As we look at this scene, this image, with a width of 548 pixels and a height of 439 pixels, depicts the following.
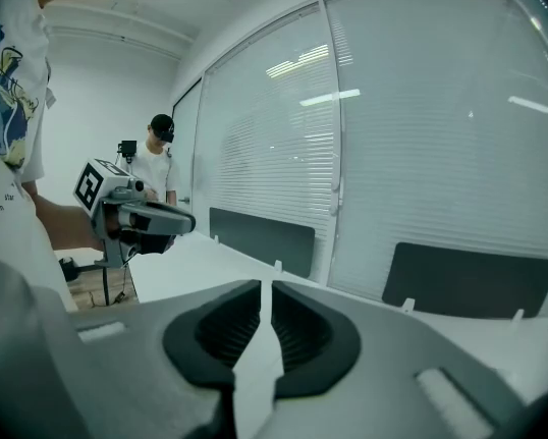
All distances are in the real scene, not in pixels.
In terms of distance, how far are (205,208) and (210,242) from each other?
11.52 inches

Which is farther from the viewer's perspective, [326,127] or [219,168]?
[219,168]

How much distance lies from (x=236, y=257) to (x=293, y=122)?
76.5 cm

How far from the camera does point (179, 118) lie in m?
1.426

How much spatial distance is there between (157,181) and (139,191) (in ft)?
3.252

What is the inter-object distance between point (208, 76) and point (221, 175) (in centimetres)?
109.4

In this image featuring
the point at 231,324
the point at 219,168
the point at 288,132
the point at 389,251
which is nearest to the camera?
the point at 231,324

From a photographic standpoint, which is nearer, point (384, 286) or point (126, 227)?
point (126, 227)

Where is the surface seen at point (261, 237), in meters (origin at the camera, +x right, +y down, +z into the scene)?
(-0.065, 0.095, 0.789)

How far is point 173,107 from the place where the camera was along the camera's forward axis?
1565mm

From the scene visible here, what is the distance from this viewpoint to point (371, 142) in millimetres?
473

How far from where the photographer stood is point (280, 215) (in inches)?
28.78

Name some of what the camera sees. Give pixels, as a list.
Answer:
- blinds [449, 150]

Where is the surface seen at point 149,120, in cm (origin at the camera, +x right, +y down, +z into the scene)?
(-175.7, -135.7, 151.8)

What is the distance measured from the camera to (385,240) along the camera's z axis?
0.490 metres

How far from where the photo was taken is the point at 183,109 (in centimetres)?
135.0

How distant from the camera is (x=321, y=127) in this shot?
0.560 meters

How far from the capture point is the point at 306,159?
62.1 centimetres
